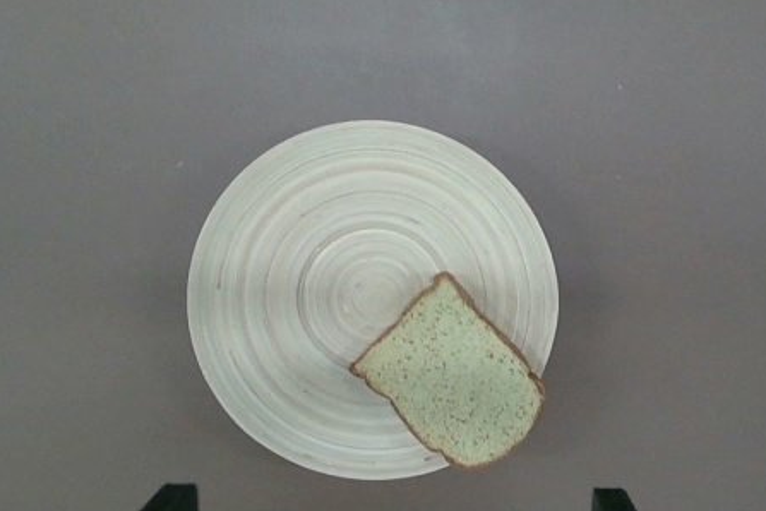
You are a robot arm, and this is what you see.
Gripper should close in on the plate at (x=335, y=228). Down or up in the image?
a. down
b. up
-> b
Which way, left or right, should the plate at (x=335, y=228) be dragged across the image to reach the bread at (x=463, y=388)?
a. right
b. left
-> a
